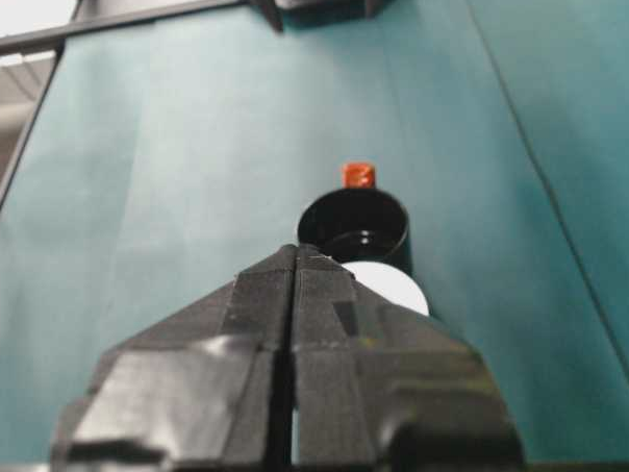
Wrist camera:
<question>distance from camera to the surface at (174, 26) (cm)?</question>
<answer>75.6 centimeters.</answer>
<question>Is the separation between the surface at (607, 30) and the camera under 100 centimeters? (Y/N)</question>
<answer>Y.</answer>
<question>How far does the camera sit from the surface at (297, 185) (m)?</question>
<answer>0.530 meters.</answer>
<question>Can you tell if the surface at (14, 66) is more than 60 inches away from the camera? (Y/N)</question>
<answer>N.</answer>
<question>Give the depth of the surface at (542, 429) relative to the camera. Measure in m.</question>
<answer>0.354 meters.</answer>
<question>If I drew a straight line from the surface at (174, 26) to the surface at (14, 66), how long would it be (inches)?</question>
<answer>9.3 inches.</answer>
